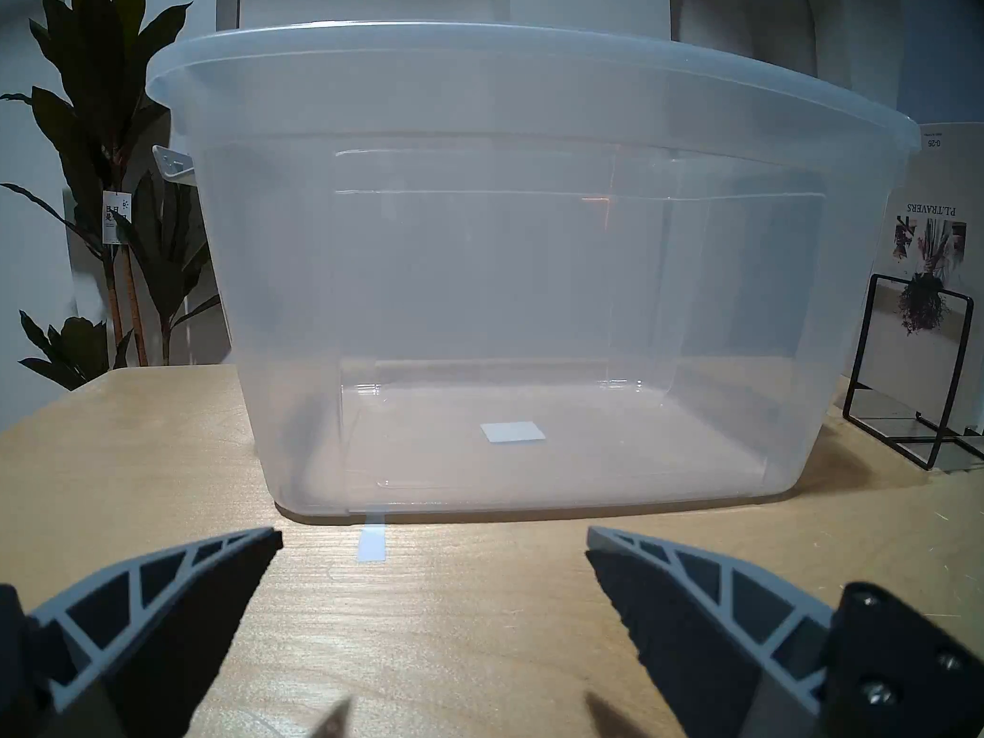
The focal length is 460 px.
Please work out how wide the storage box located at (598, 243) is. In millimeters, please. ~225mm
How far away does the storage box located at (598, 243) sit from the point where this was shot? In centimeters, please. ~19.6cm
